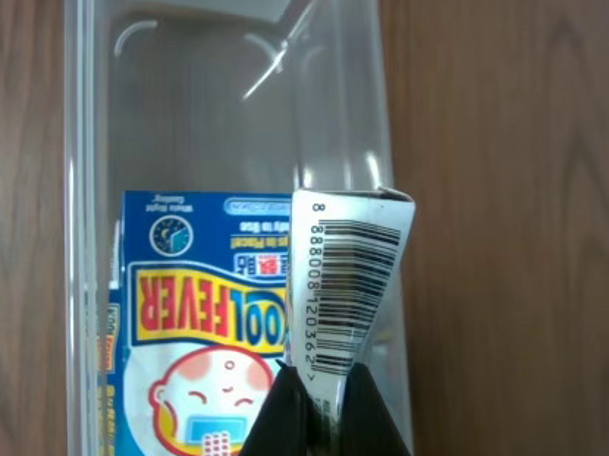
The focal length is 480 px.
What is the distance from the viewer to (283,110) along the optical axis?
311 mm

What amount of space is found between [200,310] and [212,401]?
46 millimetres

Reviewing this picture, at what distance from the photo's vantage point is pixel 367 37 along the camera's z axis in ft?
1.122

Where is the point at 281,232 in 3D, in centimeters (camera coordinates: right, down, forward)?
(-1.3, 0.2, 26.5)

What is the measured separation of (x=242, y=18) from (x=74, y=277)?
0.621 ft

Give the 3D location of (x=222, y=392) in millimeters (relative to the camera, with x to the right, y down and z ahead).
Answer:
(-42, 84, 244)

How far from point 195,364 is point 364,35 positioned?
250 millimetres

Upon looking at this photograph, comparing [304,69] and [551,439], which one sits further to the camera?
[551,439]

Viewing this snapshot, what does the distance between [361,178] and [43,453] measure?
240mm

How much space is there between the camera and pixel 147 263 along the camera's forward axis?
9.51 inches

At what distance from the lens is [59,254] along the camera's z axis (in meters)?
0.256

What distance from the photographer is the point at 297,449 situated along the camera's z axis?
0.063 metres

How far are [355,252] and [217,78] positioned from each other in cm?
24.2

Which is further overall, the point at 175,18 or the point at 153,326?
the point at 175,18

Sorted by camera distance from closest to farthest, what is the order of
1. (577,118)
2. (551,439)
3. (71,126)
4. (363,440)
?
(363,440), (71,126), (551,439), (577,118)

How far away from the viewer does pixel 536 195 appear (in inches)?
14.97

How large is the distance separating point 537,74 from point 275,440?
1.388 ft

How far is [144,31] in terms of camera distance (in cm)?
28.6

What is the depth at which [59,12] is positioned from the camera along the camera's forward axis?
0.889 feet

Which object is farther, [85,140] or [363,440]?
[85,140]

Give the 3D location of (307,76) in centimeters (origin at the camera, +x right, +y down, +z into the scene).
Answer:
(0.2, -10.2, 32.1)

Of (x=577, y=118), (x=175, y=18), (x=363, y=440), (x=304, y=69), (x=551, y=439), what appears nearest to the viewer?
(x=363, y=440)

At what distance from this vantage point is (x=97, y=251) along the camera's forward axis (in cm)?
26.3
